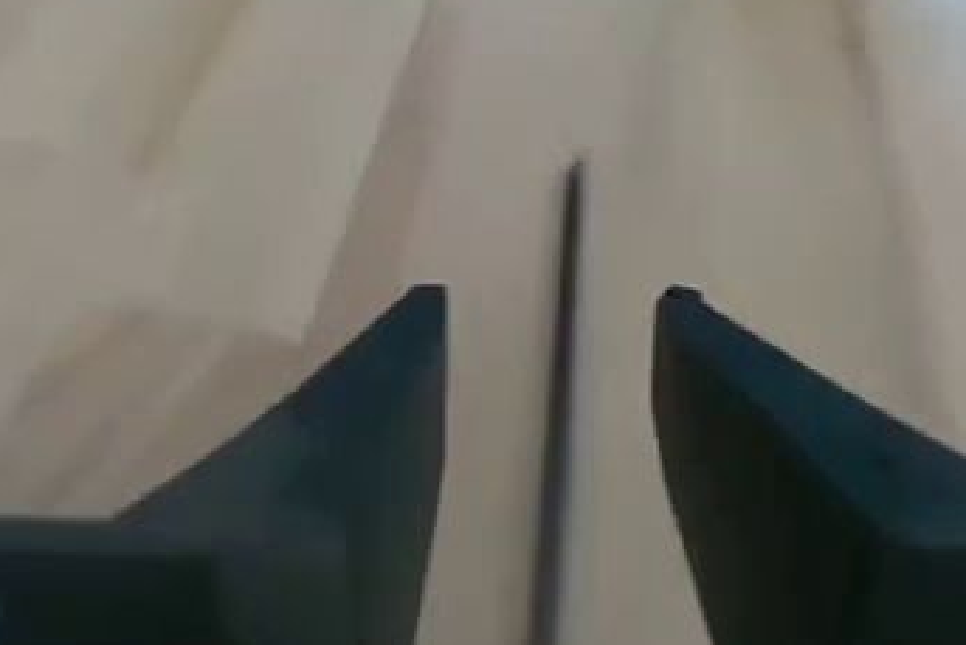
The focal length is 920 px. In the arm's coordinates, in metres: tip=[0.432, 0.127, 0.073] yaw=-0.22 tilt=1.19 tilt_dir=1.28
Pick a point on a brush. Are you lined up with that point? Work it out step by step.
Brush: at (567, 342)
Where the gripper would land if lowered straight down: (470, 606)
Gap right in the image ≈ 0.020 m
Gap up in the image ≈ 0.056 m
Image right, in the arm's axes = (cos(yaw), sin(yaw)) = (cos(-0.22), sin(-0.22)) = (0.976, -0.218)
Image up, in the arm's axes = (-sin(yaw), cos(yaw)) = (0.218, 0.976)
Move = gap right · image right + gap up · image up = 0.020 · (0.976, -0.218) + 0.056 · (0.218, 0.976) = (0.032, 0.050) m
Goal = tip + move = (0.432, 0.127) + (0.032, 0.050) = (0.464, 0.177) m
Distance to move = √(0.032² + 0.050²) = 0.059 m
Lined up (within 0.02 m)? 0.059 ≥ 0.02, so no
